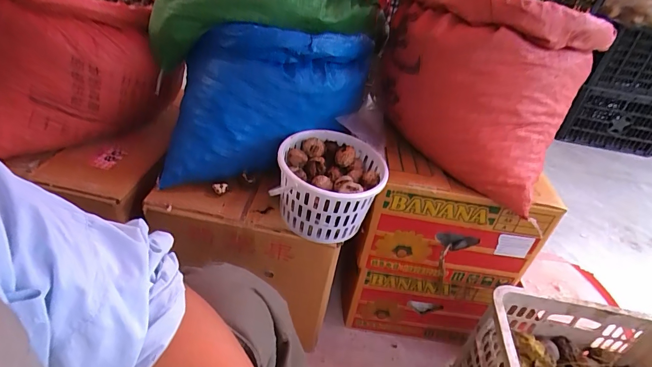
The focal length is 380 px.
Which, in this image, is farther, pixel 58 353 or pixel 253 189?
pixel 253 189

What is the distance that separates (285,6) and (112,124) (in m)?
0.375

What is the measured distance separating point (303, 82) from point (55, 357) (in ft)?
1.515

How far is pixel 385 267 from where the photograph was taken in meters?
0.727

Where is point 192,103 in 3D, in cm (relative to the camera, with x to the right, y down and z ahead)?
(-21.4, -12.8, 61.2)

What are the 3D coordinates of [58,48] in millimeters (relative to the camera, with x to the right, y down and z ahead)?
(-410, -206, 583)

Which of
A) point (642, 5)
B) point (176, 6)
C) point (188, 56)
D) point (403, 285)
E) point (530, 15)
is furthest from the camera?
point (642, 5)

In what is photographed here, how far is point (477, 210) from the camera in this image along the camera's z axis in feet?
2.087

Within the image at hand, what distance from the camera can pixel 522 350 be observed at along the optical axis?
2.172ft

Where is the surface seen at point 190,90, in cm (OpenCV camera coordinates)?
(-22.5, -15.4, 63.0)

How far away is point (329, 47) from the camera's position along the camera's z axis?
1.895 ft

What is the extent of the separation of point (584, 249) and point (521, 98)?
2.989 feet

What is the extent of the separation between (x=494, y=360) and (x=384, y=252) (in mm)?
254

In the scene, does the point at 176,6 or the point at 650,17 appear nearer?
the point at 176,6

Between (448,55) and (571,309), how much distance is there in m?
0.506

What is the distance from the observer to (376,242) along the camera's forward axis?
691 mm

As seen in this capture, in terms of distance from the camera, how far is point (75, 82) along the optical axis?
0.615m

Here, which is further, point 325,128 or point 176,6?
point 325,128

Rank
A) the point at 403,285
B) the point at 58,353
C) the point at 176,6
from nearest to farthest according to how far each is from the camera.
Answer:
the point at 58,353, the point at 176,6, the point at 403,285

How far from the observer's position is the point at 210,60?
0.597 meters

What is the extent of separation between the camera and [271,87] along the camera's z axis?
589mm

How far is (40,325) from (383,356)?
74.4 centimetres

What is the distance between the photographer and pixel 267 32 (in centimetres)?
54.4
